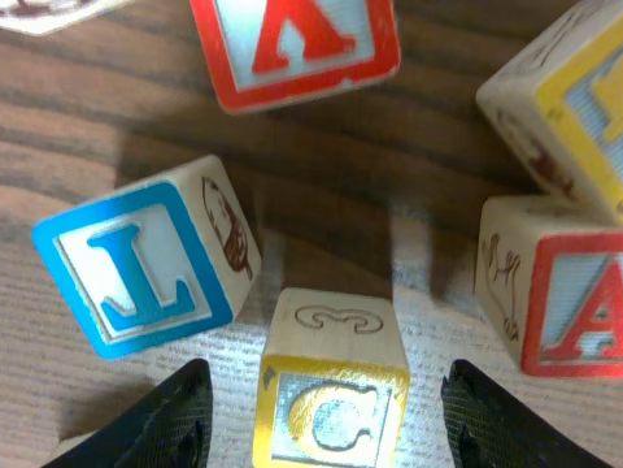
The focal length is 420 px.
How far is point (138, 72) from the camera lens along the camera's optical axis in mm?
97

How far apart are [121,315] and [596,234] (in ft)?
0.288

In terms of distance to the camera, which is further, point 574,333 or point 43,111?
point 43,111

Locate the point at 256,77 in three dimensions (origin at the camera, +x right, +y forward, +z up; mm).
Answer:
(-9, 67, 25)

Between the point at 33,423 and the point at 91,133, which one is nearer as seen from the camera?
the point at 91,133

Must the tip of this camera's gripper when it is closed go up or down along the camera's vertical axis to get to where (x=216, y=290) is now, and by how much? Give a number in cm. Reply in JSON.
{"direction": "up", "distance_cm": 2.3}

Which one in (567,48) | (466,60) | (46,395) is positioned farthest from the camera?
(46,395)

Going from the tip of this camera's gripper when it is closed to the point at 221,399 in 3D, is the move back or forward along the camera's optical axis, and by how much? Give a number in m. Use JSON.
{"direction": "forward", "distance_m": 0.027}

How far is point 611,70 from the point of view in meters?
0.063

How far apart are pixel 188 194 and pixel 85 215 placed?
0.019m

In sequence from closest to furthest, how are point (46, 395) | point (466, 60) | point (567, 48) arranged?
point (567, 48), point (466, 60), point (46, 395)

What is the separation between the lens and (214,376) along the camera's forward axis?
0.121 meters

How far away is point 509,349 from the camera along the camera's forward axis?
0.276ft

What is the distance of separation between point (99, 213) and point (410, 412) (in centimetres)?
9.7

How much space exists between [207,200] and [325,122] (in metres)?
0.034

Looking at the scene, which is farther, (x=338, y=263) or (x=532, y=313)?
(x=338, y=263)

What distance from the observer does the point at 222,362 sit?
119 mm

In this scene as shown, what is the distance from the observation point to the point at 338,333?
0.091 metres

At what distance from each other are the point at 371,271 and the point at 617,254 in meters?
0.053

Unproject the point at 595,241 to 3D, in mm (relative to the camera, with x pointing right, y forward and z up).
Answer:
(50, 72, -1)

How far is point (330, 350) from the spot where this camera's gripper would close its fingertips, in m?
0.015

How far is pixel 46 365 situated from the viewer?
0.122 m

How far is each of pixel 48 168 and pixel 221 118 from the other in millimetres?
45

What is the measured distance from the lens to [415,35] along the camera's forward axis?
3.60 inches

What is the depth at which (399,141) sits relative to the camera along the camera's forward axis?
98 millimetres

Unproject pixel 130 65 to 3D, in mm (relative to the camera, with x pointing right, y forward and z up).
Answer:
(-41, 97, 38)

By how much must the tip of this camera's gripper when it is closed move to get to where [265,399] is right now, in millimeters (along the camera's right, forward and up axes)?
(-11, -10, 1)
